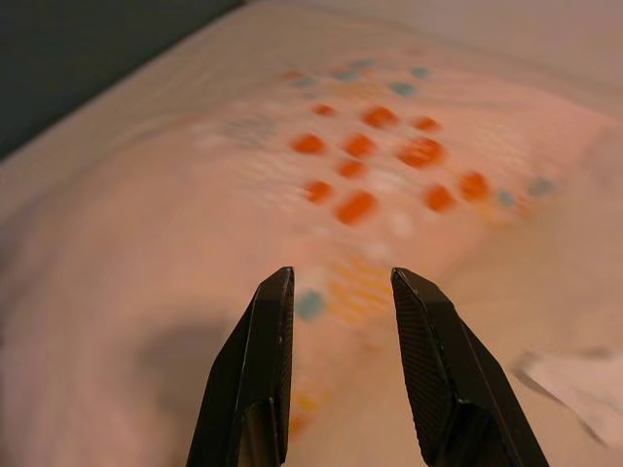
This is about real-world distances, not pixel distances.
Give me the direct distance from the spot at (274, 47) to the spot at (424, 361). 0.853 m
Which of these two is further from the camera: the spot at (384, 80), the spot at (88, 308)? the spot at (384, 80)
How distant is the spot at (384, 80) from the spot at (596, 407)? 0.377 m
